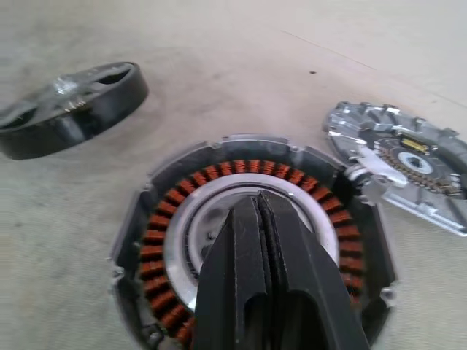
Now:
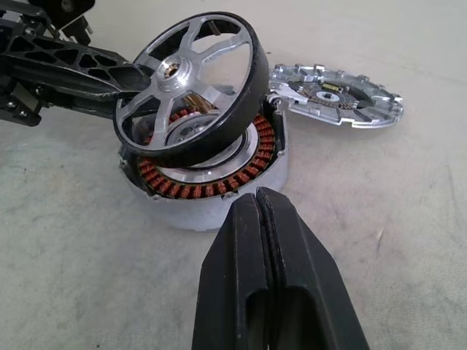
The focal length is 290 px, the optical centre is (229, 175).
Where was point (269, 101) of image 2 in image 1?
[351, 178]
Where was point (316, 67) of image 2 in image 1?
[387, 109]
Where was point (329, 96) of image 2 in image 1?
[417, 163]
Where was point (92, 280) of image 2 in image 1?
out of view
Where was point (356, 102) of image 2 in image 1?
[454, 176]
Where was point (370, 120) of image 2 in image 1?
out of view
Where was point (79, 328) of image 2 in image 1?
out of view
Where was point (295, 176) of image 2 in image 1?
hidden
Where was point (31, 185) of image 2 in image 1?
out of view
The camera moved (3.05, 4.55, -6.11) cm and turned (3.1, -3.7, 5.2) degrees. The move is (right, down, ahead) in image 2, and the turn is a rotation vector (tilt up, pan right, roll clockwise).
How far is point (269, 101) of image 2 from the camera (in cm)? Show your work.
Match in image 1: (351, 178)
Lens distortion: small
With the camera's turn undone = (351, 178) rotated by (-3.1, 3.7, -5.2) degrees = (374, 182)
Disparity in x = 374 - 269 = 105 px
Pixels from centre = 374 - 229 = 145 px
Depth = (focal length * move right - pixels from centre * move ahead) / disparity = (290 * 3.05 - 145 * (-6.11)) / 105 = (884.5 - (-885.95)) / 105 = 1770.45 / 105 = 16.9 cm
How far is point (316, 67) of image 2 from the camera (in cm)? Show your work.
Match in image 1: (387, 109)
Lens distortion: small
With the camera's turn undone = (387, 109) rotated by (-3.1, 3.7, -5.2) degrees = (404, 108)
Disparity in x = 404 - 316 = 88 px
Pixels from centre = 404 - 229 = 175 px
Depth = (focal length * move right - pixels from centre * move ahead) / disparity = (290 * 3.05 - 175 * (-6.11)) / 88 = (884.5 - (-1069.25)) / 88 = 1953.75 / 88 = 22.2 cm
